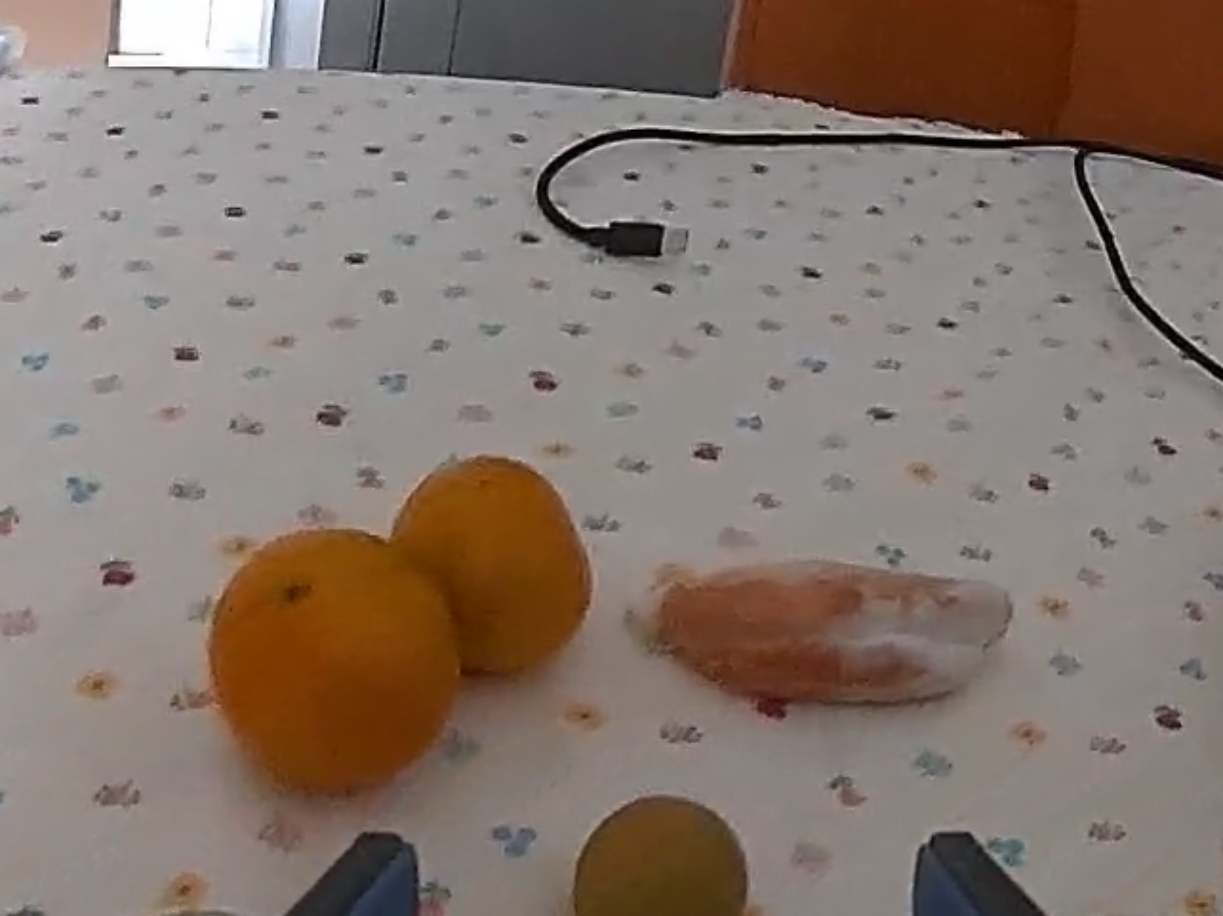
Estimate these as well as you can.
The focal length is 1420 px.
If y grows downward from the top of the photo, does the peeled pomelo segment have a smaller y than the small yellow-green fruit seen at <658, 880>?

yes

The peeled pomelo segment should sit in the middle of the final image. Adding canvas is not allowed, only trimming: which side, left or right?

left

